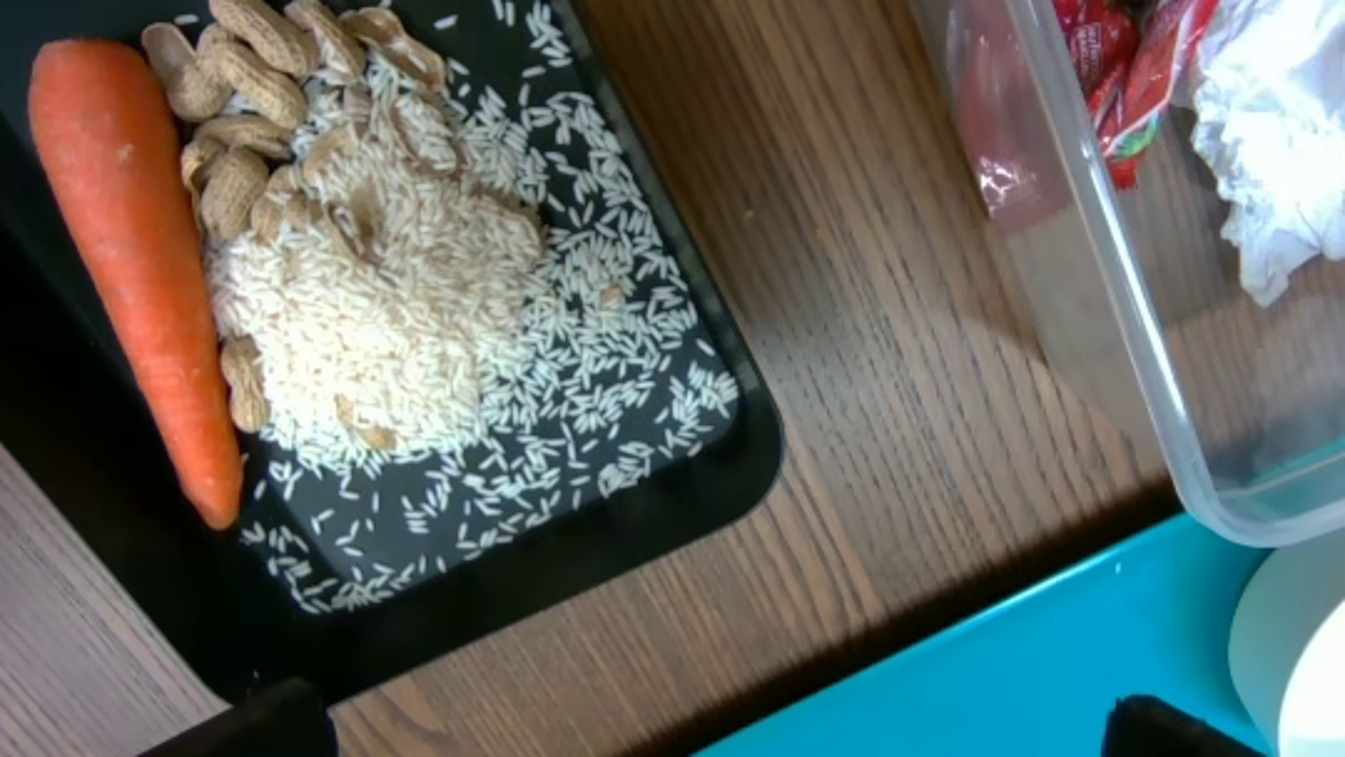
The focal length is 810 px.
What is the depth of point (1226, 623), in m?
0.285
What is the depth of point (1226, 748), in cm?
7.7
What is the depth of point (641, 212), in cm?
23.5
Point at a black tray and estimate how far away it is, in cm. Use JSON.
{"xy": [16, 337], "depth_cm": 22.4}
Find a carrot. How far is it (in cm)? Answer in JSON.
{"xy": [105, 138], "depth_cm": 19.8}
